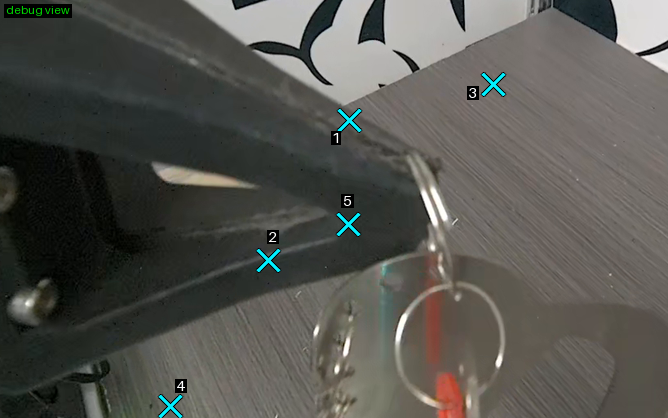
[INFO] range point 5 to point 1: 1.7 cm.
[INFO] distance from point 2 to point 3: 66.1 cm.
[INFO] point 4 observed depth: 49.9 cm.
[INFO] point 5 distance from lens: 9.6 cm.
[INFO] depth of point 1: 9.6 cm.
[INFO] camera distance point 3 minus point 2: 59.9 cm.
